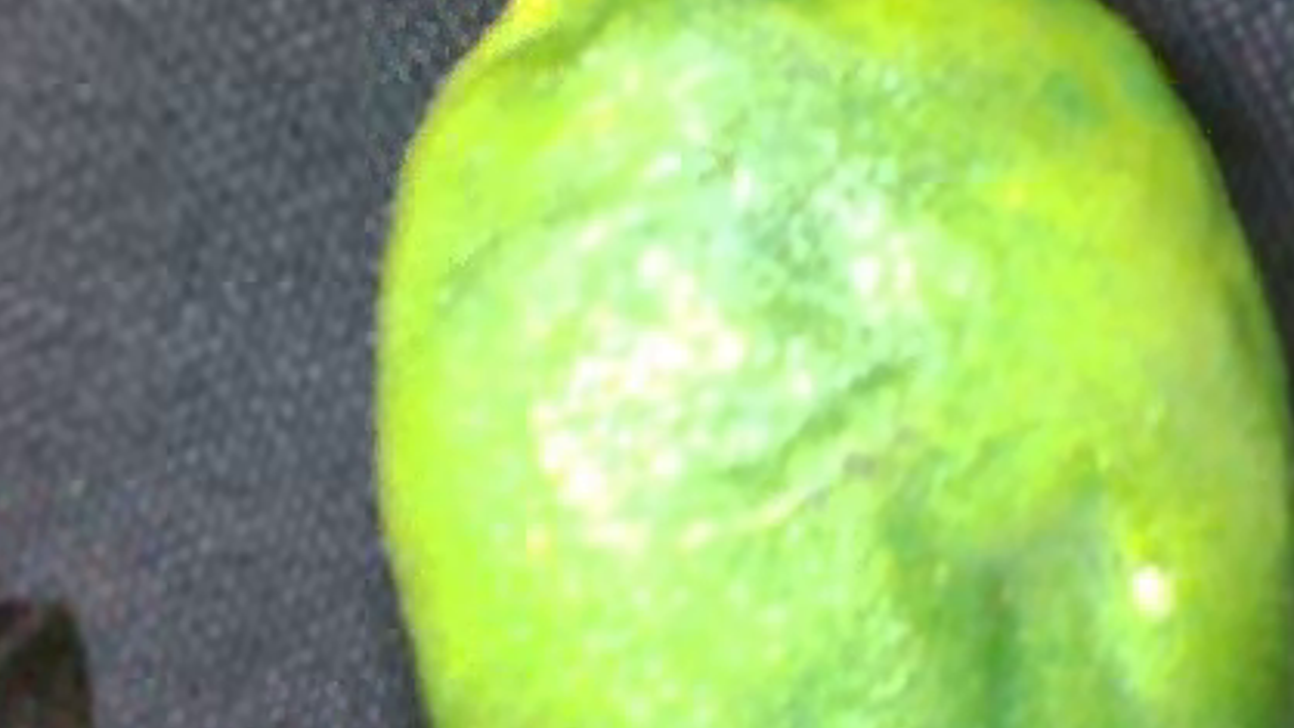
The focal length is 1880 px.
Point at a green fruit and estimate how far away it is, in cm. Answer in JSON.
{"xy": [840, 466], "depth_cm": 10.8}
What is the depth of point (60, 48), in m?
0.152
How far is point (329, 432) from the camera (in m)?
0.164
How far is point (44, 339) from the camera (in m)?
0.159
